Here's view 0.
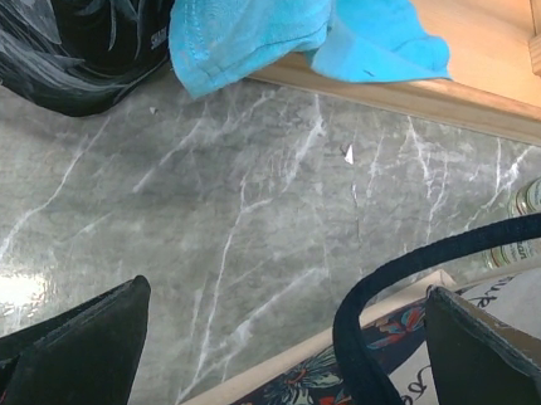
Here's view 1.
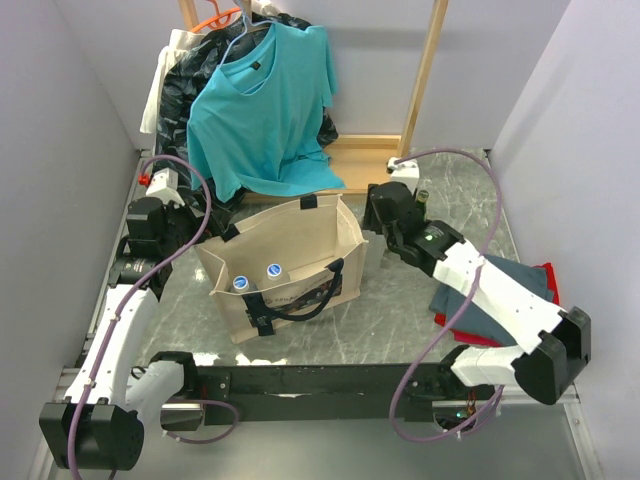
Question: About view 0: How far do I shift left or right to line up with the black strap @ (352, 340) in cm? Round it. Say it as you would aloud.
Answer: right by three centimetres

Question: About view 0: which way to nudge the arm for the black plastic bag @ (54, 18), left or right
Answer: left

